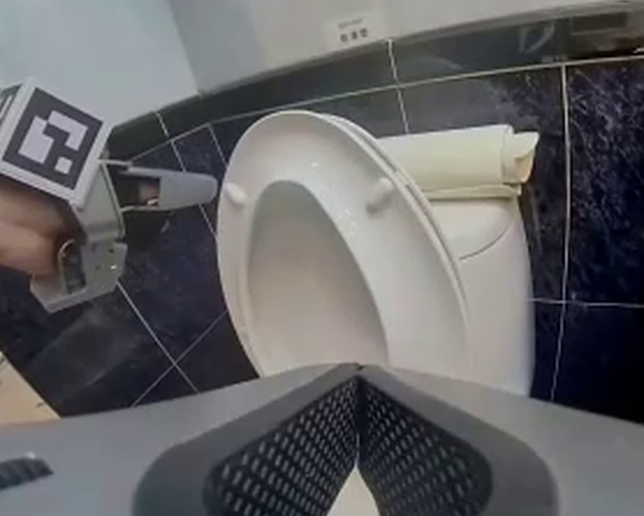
* **deeper of pixel x=501, y=248 and pixel x=128, y=403:** pixel x=128, y=403
* **line length pixel x=128, y=403 to pixel x=253, y=35 (centimeters):** 73.9
* **pixel x=381, y=116/pixel x=193, y=47 farther from lens:** pixel x=193, y=47
* **Euclidean distance pixel x=193, y=47 to pixel x=121, y=24 (centimeters):** 15.1
* **pixel x=133, y=341 or pixel x=253, y=35 farther away:** pixel x=133, y=341
